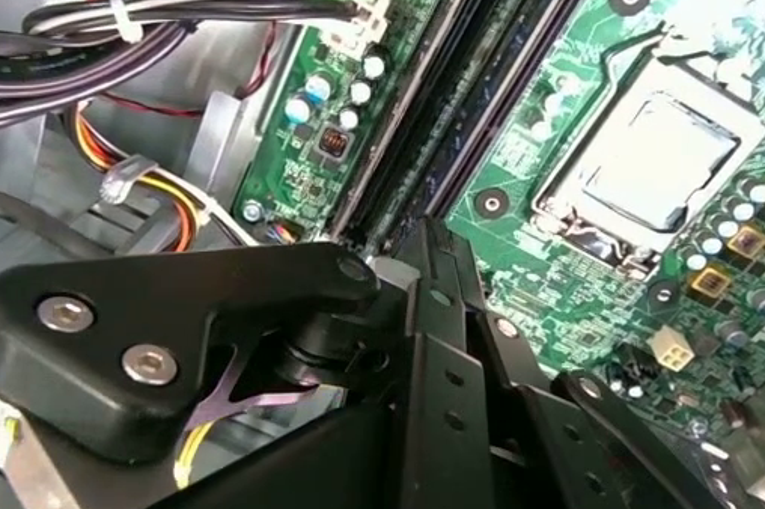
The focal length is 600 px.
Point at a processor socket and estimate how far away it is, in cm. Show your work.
Location: (667, 137)
Opposite edges: (596, 233), (700, 74)
Size in the image = sqrt((700 - 596)^2 + (233 - 74)^2) = 190 px
Actual size: about 5.8 cm
Depth = focal length * actual size / size in the image = 600 * 5.8 / 190 = 18.3 cm
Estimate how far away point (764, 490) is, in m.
0.23
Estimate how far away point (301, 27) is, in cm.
18.9
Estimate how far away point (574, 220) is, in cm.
20.6
